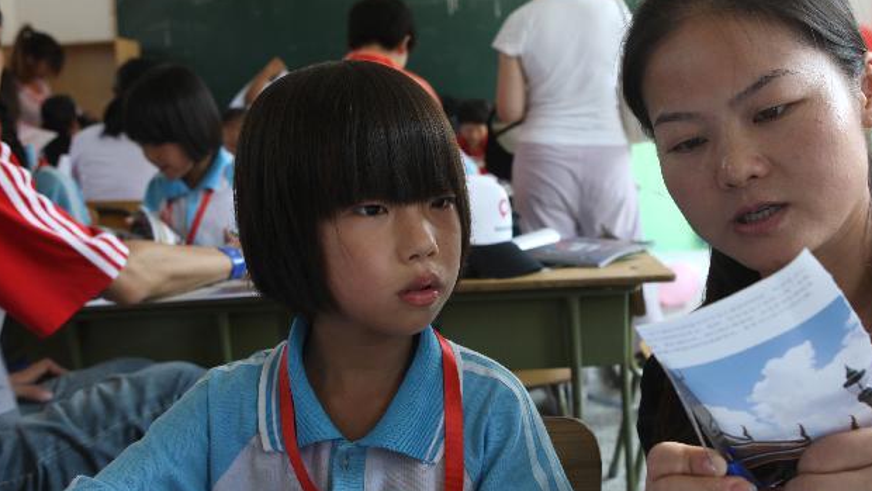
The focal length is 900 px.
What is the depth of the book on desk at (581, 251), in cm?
225.8
